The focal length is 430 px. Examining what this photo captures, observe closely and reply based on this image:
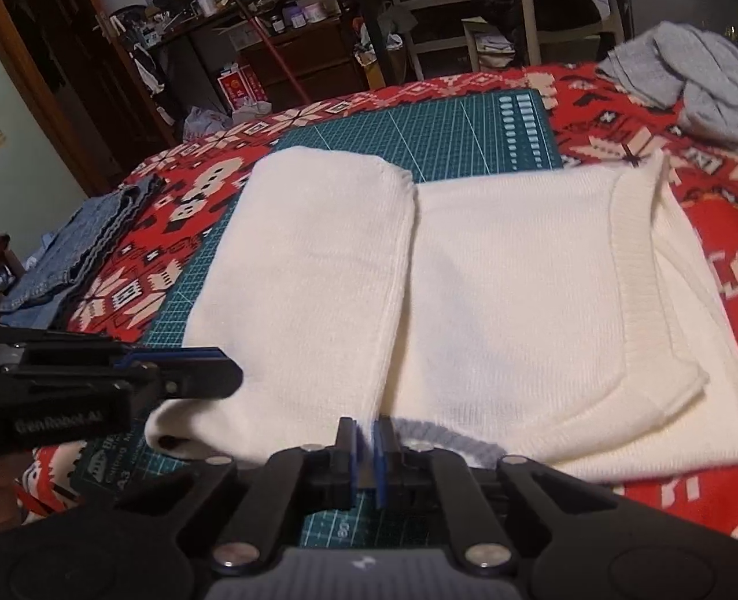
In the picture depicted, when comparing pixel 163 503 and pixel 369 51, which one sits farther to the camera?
pixel 369 51

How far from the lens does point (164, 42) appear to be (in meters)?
1.714

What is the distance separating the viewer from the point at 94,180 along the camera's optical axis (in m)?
1.534

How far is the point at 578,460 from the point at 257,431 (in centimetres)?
12.5

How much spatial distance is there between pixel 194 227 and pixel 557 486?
0.394 meters

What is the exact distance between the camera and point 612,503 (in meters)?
0.061

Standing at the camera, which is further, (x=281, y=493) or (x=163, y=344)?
(x=163, y=344)

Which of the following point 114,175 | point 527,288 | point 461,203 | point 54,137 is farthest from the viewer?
point 114,175

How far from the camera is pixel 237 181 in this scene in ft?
1.422

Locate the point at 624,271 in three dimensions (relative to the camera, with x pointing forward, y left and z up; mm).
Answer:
(178, -121, 15)

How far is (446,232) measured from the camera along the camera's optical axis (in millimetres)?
233

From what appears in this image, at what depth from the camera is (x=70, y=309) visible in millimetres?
358

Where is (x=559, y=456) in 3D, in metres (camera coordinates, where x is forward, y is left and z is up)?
(0.135, -0.069, -0.055)

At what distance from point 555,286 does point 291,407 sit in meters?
0.129

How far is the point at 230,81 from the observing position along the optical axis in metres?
1.824

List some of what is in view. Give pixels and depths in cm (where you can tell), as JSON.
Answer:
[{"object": "white knit sweater", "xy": [495, 292], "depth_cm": 19.6}, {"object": "green cutting mat", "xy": [437, 130], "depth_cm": 37.1}, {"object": "crumpled grey garment", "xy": [715, 95]}]

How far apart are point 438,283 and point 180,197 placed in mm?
378

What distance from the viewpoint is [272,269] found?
220 mm
